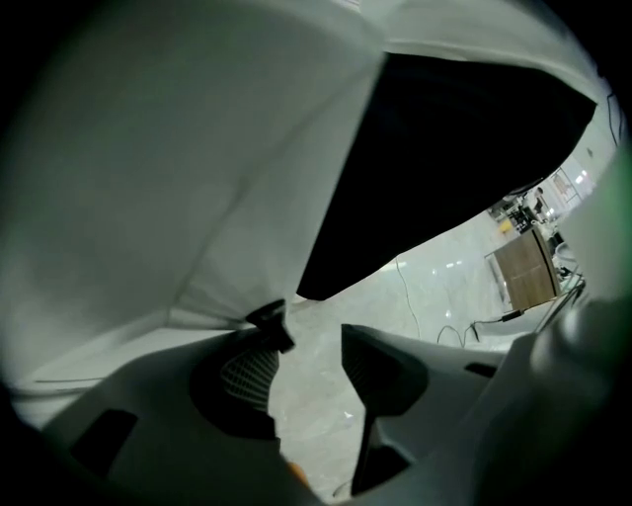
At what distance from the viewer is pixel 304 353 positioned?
53.8cm

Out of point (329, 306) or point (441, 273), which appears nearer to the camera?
point (329, 306)

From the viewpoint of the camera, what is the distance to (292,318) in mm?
591

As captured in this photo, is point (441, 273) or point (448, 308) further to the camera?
point (441, 273)

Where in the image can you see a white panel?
(178, 168)

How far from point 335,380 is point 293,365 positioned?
190 mm

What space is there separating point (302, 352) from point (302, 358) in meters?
0.024

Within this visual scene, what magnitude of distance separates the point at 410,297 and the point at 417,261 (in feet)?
0.956

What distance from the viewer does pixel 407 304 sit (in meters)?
0.747

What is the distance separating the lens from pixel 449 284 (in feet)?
2.977

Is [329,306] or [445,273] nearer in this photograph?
[329,306]

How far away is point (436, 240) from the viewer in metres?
1.098

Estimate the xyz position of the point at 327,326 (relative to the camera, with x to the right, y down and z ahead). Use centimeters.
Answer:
(5.5, 32.3, 60.7)

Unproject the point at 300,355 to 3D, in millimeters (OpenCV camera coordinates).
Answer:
(-57, 415, 530)

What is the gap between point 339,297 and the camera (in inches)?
26.77

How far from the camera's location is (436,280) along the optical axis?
0.891m

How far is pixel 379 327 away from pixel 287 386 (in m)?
0.490

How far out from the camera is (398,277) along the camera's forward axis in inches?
32.19
